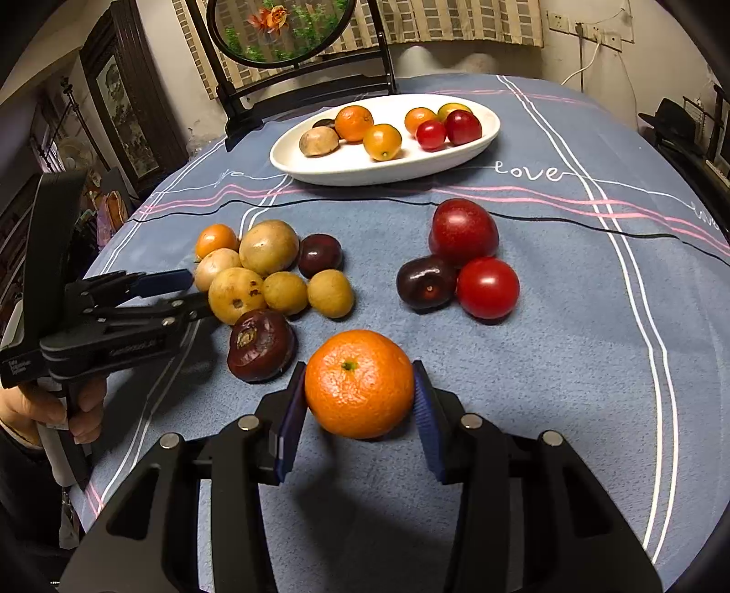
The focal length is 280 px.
camera distance: the plate @ [320, 171] less than the mandarin @ [359, 384]? Reply YES or NO. Answer: NO.
What's the depth of the surface at [339, 162] in this frame? [m] Leave out the unit. Answer: 0.273
Need depth of the surface at [518, 262] from the camera. [m] Leave out the unit. Answer: 0.150
I need the actual distance from the plate @ [320, 171] to the surface at [289, 508], not the on-screen one. [m] Leave out the unit. Answer: 0.221
